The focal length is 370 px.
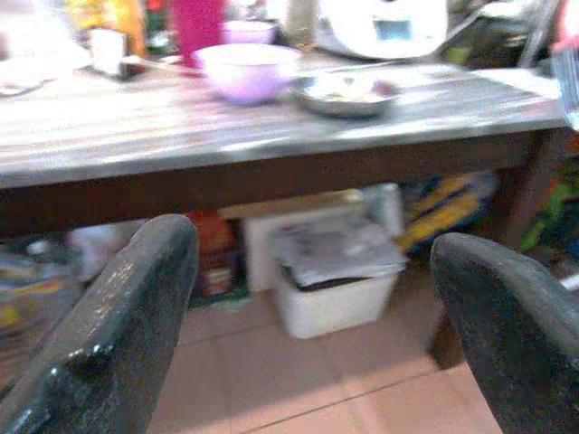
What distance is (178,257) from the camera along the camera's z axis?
0.085m

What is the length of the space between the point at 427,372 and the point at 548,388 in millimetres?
1053

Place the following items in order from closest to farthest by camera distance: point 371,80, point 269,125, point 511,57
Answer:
point 269,125
point 371,80
point 511,57

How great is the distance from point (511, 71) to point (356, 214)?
1.732 ft

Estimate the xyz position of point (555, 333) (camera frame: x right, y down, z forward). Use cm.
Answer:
(4.3, 1.9, 6.0)

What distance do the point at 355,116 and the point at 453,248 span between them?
0.425 m

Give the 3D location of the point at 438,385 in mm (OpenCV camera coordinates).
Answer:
(375, 433, 961)

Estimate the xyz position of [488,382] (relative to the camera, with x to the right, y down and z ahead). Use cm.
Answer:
(4.1, 3.5, 7.9)

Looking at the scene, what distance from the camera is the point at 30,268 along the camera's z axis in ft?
2.694

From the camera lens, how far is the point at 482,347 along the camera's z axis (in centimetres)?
8.0

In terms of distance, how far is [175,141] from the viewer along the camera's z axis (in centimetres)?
42.5

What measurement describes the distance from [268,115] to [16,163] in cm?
29.0

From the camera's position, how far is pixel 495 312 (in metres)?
0.074

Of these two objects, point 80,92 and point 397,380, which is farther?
point 397,380

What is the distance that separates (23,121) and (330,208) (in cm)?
78.1

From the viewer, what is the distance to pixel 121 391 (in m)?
0.061

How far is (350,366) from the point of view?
3.284ft

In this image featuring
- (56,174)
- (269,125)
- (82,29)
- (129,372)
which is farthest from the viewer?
(82,29)

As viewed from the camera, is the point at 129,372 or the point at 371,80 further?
the point at 371,80

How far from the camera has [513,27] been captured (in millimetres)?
932

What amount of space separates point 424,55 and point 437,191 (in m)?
0.358

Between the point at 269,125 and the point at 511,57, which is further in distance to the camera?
the point at 511,57

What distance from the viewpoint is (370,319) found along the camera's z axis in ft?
3.666
